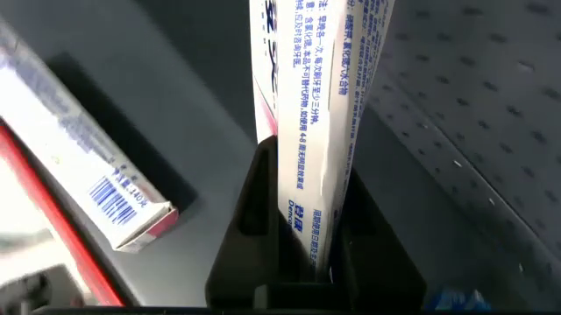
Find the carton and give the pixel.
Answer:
[320,131]

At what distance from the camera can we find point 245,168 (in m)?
0.252
